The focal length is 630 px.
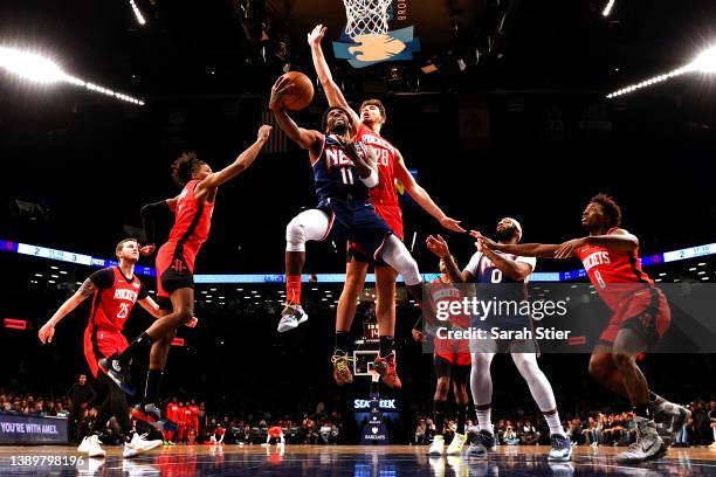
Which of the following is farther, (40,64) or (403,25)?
(40,64)

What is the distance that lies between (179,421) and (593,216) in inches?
651

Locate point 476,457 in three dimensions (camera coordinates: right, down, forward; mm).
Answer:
(1173, 2167, 6262)

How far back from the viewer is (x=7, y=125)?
1920 centimetres

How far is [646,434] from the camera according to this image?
526 centimetres

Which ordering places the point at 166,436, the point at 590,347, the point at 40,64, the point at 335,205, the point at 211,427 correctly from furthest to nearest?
the point at 590,347
the point at 211,427
the point at 166,436
the point at 40,64
the point at 335,205

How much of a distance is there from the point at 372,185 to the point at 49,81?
1338 centimetres

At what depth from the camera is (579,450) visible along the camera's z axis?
390 inches

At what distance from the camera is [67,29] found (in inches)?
553

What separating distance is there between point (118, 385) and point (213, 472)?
2.07m

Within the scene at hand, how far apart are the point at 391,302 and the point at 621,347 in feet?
6.60

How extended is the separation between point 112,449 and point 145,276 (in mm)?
18024

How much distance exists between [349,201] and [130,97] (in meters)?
15.0

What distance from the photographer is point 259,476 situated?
368 centimetres

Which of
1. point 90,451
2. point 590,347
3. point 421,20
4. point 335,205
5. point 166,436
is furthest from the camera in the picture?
point 590,347

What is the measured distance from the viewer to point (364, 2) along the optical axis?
1011 cm

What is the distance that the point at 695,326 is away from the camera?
22906 mm

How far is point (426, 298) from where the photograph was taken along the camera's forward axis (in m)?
6.45

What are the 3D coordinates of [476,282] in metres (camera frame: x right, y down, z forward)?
(1.27, 0.47, 6.79)

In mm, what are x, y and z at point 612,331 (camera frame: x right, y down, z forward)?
(2283, 834, 5688)

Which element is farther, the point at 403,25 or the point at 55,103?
the point at 55,103

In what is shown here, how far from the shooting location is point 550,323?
2805 centimetres

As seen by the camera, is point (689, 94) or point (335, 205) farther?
point (689, 94)
